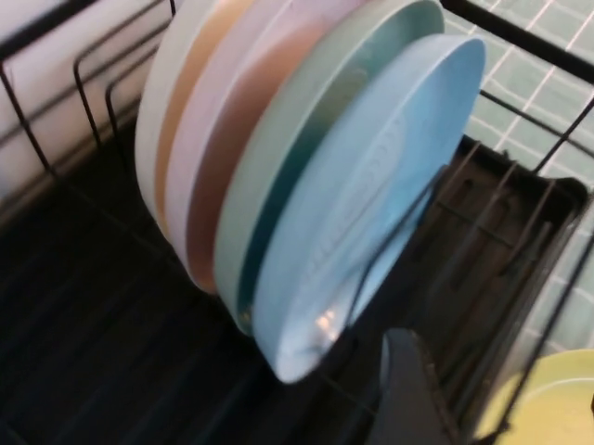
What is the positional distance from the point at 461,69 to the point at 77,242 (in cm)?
24.8

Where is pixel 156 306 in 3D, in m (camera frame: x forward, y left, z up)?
(0.340, 0.081, -0.046)

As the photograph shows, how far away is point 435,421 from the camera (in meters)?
0.079

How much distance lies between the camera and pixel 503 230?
38.0 centimetres

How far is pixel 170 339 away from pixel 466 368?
17.1cm

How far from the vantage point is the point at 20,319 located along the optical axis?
1.072 ft

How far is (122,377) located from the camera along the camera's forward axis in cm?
31.4

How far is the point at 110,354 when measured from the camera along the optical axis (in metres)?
0.321

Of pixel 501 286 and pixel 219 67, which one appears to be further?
pixel 501 286

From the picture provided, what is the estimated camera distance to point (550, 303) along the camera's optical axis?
0.380 m

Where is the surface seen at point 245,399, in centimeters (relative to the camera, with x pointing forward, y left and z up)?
(31.2, 2.5, -9.4)

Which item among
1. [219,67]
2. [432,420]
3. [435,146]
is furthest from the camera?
[435,146]

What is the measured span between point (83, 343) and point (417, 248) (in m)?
0.212

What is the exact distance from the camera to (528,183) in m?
0.394

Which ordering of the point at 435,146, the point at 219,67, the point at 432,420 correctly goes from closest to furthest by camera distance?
the point at 432,420, the point at 219,67, the point at 435,146

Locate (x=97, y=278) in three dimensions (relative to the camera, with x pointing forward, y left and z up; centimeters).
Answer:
(34.7, 11.8, -3.0)

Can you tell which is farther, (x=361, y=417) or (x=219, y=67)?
(x=361, y=417)

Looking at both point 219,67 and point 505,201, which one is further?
point 505,201

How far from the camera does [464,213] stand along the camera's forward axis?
386 millimetres

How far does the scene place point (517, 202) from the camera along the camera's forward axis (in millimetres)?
394

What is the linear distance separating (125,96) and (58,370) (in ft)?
0.638

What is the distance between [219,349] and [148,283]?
0.208ft

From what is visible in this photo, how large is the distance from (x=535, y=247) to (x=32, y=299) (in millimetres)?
316
